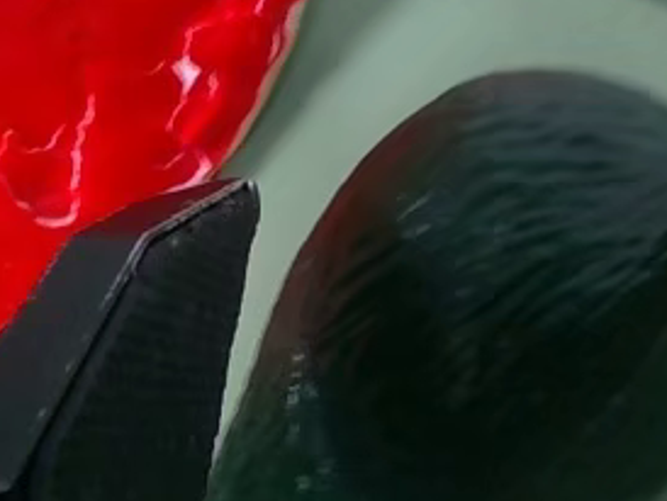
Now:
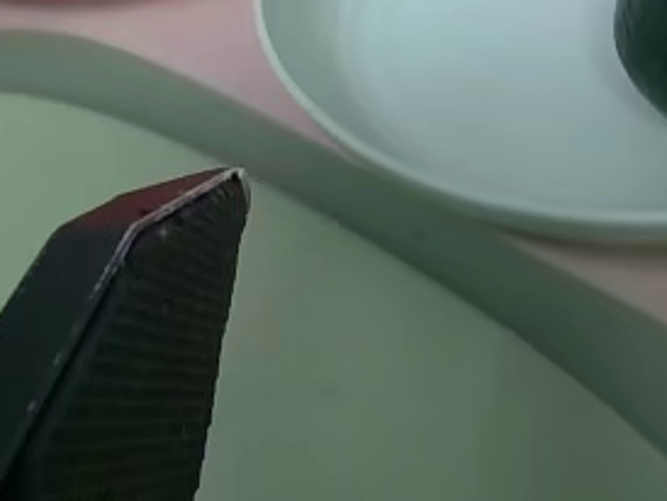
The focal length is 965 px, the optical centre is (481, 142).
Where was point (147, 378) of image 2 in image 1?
on the gripper
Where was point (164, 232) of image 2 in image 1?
on the gripper
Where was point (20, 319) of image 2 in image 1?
on the gripper
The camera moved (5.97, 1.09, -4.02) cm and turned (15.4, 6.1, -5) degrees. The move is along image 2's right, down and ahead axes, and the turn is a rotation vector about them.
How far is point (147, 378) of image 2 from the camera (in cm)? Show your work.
Same point in image 1: it moves with the camera, so can't triangulate
Estimated depth ≈ 7.3 cm
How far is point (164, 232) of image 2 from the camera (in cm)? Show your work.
Same point in image 1: it moves with the camera, so can't triangulate
Estimated depth ≈ 7.9 cm
